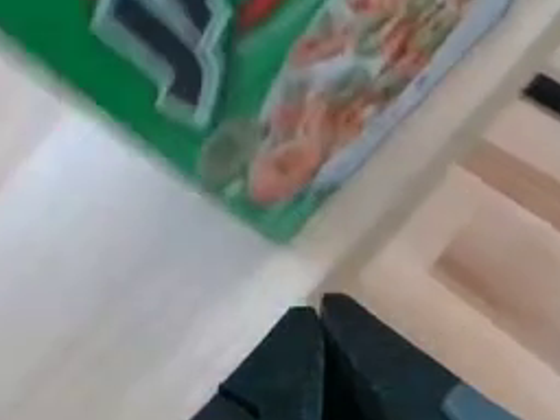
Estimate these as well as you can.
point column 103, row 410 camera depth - 15 cm
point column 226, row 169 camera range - 12 cm
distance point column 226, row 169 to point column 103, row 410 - 7 cm
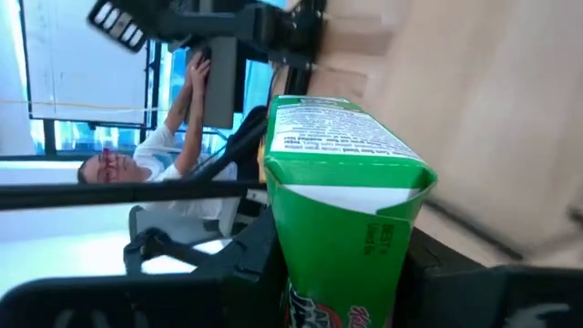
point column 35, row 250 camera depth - 263 cm
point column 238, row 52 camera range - 92 cm
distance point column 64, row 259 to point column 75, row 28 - 204 cm
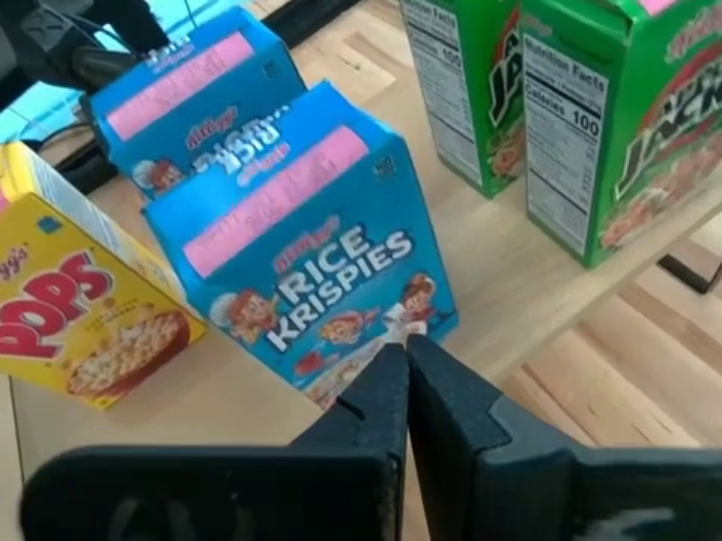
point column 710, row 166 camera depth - 21 cm
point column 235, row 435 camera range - 23 cm
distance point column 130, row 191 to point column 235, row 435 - 47 cm
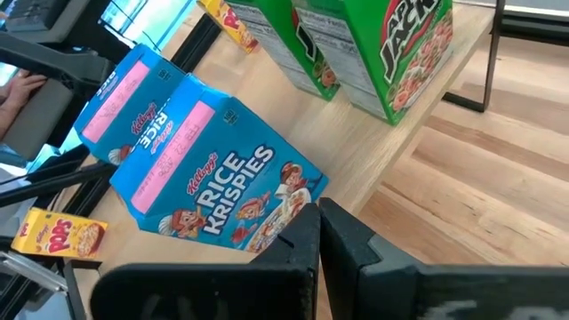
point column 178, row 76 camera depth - 18 cm
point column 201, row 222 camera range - 15 cm
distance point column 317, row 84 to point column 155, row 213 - 16 cm
